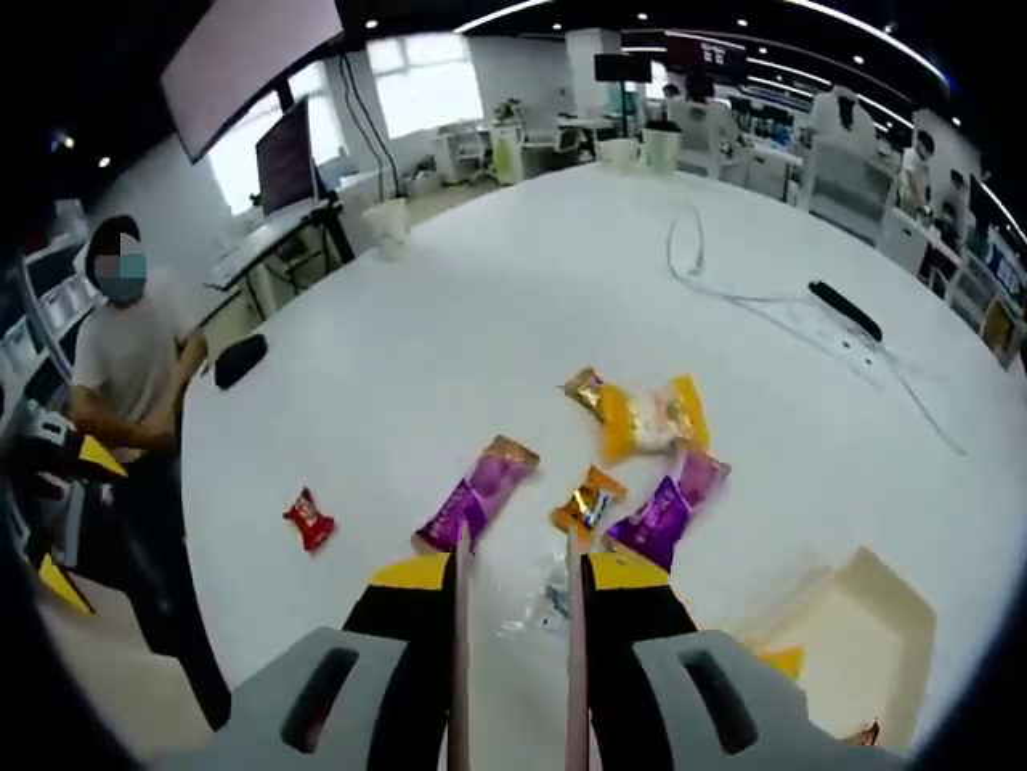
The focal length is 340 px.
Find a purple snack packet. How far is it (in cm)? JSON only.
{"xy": [507, 461], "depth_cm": 19.8}
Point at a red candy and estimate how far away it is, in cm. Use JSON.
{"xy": [315, 526], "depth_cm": 18.9}
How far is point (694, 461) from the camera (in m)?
0.171
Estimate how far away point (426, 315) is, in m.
0.344
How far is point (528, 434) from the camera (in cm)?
22.7
